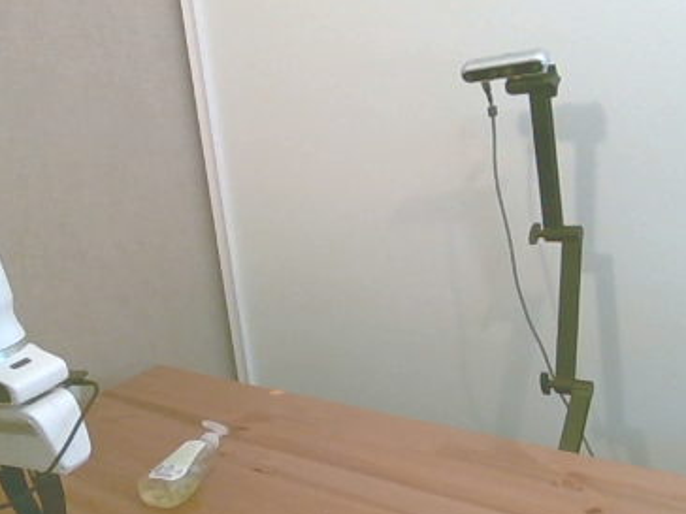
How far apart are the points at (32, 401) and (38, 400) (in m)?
0.006
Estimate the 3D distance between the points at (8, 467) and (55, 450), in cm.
11.6
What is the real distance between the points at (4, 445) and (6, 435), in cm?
1.5
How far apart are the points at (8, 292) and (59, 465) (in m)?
0.18
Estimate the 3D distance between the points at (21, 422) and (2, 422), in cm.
3.4
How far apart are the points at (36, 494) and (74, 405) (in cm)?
11.9
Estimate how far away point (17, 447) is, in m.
0.74
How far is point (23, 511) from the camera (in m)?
0.79
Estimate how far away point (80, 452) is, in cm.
71.6
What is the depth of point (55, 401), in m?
0.71
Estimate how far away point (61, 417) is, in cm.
70.7
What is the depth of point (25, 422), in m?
0.72
